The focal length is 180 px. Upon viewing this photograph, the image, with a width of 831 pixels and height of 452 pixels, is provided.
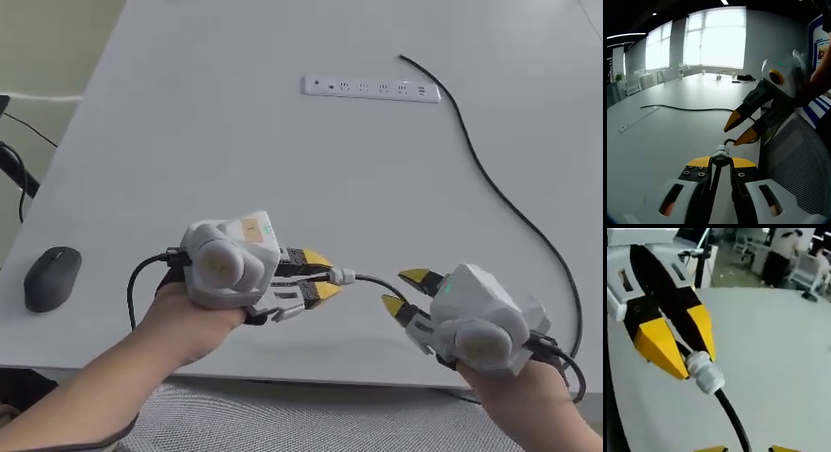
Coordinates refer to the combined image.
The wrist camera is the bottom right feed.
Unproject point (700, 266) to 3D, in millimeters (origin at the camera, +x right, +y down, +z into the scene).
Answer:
(-88, -333, 757)

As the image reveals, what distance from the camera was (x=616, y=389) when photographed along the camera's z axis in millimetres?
260

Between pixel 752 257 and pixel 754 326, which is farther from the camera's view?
pixel 752 257

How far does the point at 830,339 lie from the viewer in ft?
1.819

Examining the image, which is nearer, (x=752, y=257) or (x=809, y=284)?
(x=809, y=284)

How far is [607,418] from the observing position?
21.9cm

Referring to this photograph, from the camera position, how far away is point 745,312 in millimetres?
567

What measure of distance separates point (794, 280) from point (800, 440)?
9.590 ft

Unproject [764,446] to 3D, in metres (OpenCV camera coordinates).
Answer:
(0.065, 0.157, 0.223)

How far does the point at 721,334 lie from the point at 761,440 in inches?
10.71

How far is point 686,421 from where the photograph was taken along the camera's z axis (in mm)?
242

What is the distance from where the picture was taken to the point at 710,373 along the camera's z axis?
4.57 inches

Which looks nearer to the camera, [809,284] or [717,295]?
[717,295]

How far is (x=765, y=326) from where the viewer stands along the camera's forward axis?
51.6 cm

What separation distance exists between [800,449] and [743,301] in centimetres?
52.5

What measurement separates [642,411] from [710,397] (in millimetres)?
114

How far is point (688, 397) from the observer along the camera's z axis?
277 mm

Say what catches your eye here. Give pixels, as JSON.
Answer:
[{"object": "cable", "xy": [738, 422]}]
